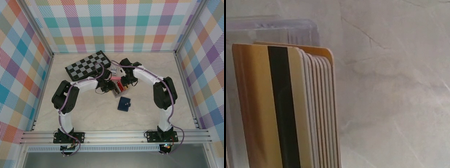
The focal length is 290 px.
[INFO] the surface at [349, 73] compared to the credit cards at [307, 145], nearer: credit cards at [307, 145]
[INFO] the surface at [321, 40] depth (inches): 6
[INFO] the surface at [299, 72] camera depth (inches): 3
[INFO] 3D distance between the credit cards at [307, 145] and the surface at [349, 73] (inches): 3
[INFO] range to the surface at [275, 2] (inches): 6
